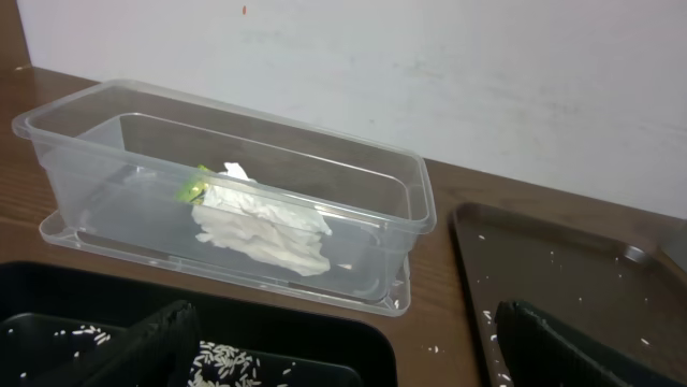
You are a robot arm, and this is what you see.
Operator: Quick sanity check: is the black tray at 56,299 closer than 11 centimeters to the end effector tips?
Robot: no
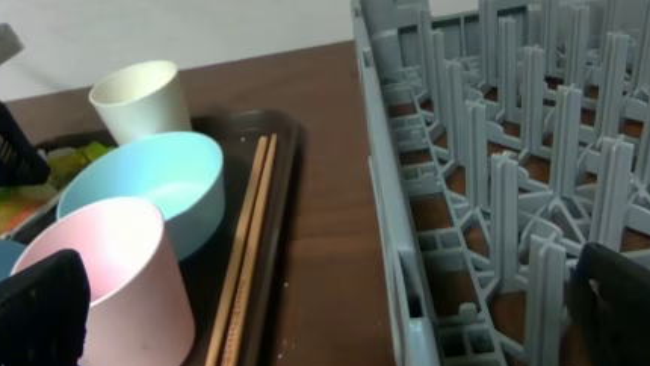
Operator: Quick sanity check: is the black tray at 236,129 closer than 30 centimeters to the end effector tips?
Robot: no
